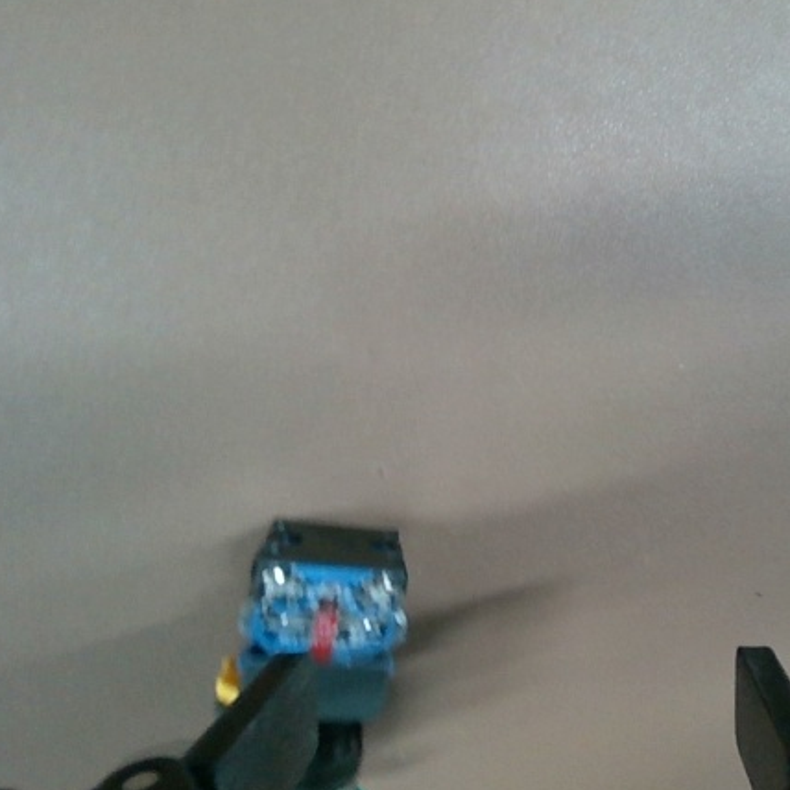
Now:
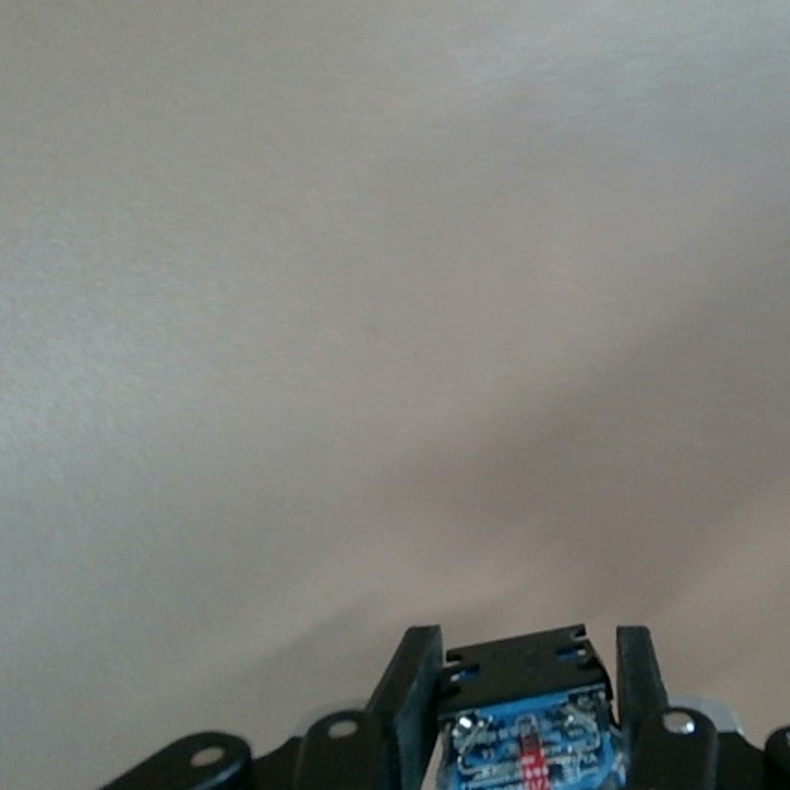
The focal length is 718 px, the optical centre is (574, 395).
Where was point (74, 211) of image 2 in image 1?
[121, 132]
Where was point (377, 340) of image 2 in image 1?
[382, 364]
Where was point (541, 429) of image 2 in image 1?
[513, 504]
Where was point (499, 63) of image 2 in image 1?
[596, 141]
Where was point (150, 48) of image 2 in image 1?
[264, 5]
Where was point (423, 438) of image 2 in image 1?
[393, 477]
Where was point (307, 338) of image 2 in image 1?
[312, 339]
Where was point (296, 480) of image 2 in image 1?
[246, 479]
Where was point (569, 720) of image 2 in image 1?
moved
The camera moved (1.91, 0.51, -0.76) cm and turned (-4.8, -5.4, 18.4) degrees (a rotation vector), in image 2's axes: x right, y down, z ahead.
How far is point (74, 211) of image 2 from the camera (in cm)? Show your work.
Same point in image 1: (121, 132)
Lens distortion: small
Corrected for the turn = (121, 132) rotated by (4.8, 5.4, -18.4) degrees = (134, 223)
Parallax in x = 134 - 74 = 60 px
Pixels from centre = 134 - 574 = -440 px
Depth = (focal length * move right - pixels from centre * move ahead) / parallax = (718 * 1.91 - (-440) * (-0.76)) / 60 = (1371.38 - 334.4) / 60 = 1036.98 / 60 = 17.3 cm
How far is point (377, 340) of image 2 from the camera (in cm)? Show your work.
Same point in image 1: (382, 364)
Lens distortion: small
Corrected for the turn = (382, 364) rotated by (4.8, 5.4, -18.4) degrees = (442, 356)
Parallax in x = 442 - 377 = 65 px
Pixels from centre = 442 - 574 = -132 px
Depth = (focal length * move right - pixels from centre * move ahead) / parallax = (718 * 1.91 - (-132) * (-0.76)) / 65 = (1371.38 - 100.32) / 65 = 1271.06 / 65 = 19.6 cm
